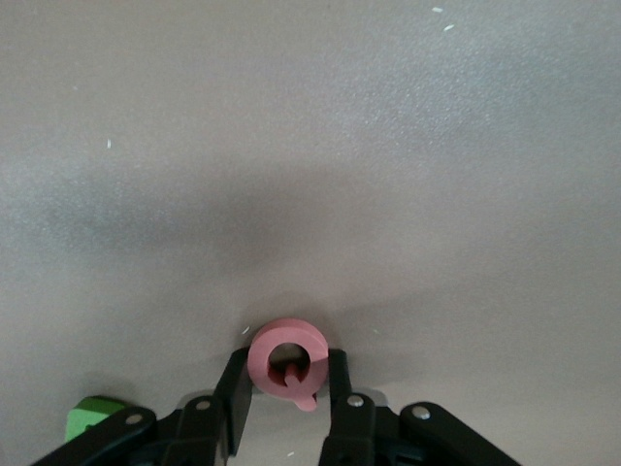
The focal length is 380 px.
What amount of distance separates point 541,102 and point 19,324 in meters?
0.218

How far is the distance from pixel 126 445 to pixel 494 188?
0.476 ft

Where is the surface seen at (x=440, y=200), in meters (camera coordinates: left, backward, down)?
(-0.048, -0.141, -0.013)

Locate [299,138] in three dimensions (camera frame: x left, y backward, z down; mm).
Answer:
(5, -137, -35)

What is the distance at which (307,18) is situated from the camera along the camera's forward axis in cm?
12.9

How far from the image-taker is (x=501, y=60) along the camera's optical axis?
0.132 metres

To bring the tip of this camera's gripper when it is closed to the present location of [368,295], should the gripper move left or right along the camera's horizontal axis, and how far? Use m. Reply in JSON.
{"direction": "right", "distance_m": 0.033}

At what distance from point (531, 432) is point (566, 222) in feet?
0.302

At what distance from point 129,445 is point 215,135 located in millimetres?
100

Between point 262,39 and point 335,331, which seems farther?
point 335,331

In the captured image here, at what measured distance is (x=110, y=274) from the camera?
146mm

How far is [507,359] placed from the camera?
154 millimetres

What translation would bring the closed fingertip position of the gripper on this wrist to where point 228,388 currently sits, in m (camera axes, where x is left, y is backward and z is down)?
(0.018, 0.036, -0.007)

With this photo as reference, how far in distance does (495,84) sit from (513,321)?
0.302ft

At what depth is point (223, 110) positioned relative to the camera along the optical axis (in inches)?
5.30

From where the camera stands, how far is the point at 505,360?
0.506 feet

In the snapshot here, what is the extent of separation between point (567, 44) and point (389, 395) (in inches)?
5.85

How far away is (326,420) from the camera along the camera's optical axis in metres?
0.159

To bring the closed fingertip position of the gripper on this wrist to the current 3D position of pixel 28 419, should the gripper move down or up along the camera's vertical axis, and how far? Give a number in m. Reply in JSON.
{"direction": "down", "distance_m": 0.019}

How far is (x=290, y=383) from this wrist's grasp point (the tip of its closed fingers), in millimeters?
19

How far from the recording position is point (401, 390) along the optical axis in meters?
0.157

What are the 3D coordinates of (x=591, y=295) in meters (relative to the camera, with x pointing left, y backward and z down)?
(-0.112, -0.149, 0.024)

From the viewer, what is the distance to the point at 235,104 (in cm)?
13.4
